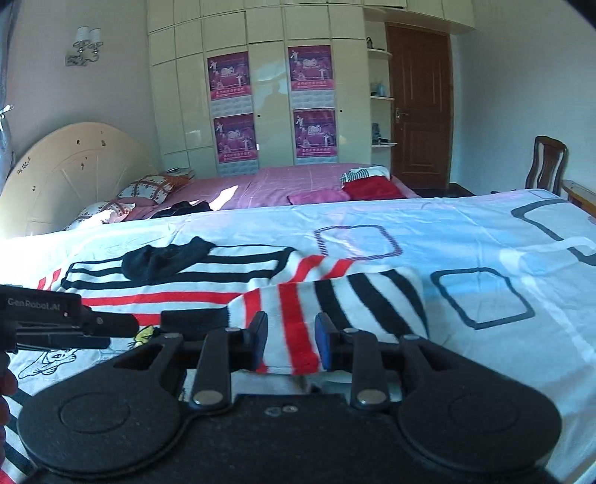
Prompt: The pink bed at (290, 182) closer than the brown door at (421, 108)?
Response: Yes

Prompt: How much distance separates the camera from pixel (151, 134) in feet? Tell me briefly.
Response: Looks like 7.4 feet.

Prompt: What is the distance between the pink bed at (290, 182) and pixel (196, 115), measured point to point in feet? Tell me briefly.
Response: Best guess: 4.8 feet.

